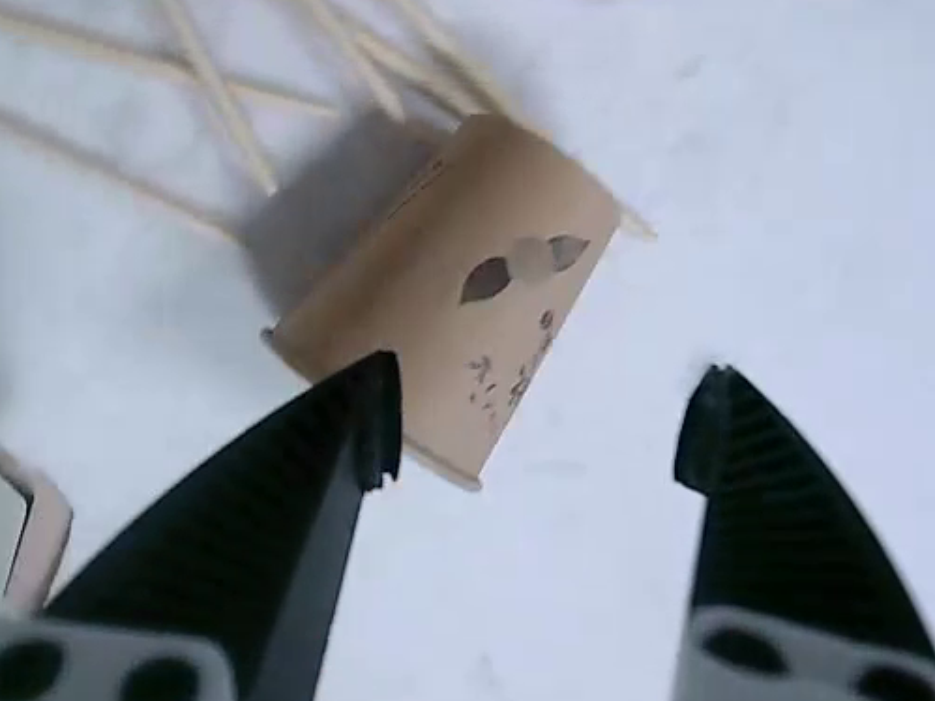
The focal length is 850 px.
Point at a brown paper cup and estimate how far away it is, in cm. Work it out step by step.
Position in the image: (473, 270)
Opposite edges: (379, 225), (548, 348)
Span in the image = √((548 - 379)² + (348 - 225)²) = 209 px
Actual span ≈ 5.5 cm
Depth = focal length × actual span / span in the image = 850 × 5.5 / 209 = 22.4 cm
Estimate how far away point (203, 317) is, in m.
0.247
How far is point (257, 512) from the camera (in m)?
0.100
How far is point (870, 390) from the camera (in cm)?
34.0
